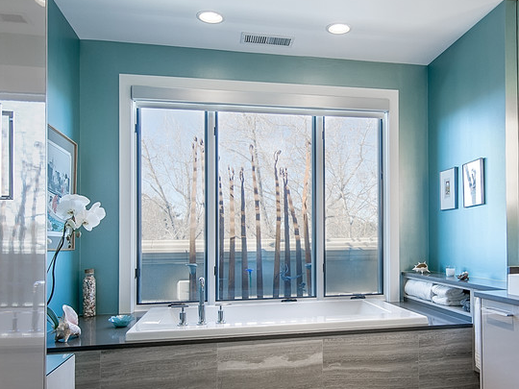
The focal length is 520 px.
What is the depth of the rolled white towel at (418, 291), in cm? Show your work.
Edges: (403, 286), (432, 291)
Actual size ≈ 22.8 cm
Size in pixels = √((432 - 403)² + (291 - 286)²) = 29 px
Distance from the camera = focal length × actual size / size in pixels = 520 × 22.8 / 29 = 408.8 cm
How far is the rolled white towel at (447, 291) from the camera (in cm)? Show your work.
Edges: (431, 291), (466, 295)
Actual size ≈ 25.2 cm
Size in pixels = √((466 - 431)² + (295 - 291)²) = 35 px
Distance from the camera = focal length × actual size / size in pixels = 520 × 25.2 / 35 = 374.4 cm
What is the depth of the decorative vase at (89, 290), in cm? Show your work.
Edges: (89, 268), (89, 317)
Actual size ≈ 35.6 cm
Size in pixels = 317 - 268 = 49 px
Distance from the camera = focal length × actual size / size in pixels = 520 × 35.6 / 49 = 377.8 cm
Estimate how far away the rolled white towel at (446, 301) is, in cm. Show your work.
Edges: (431, 300), (461, 302)
Actual size ≈ 21.5 cm
Size in pixels = √((461 - 431)² + (302 - 300)²) = 30 px
Distance from the camera = focal length × actual size / size in pixels = 520 × 21.5 / 30 = 372.7 cm
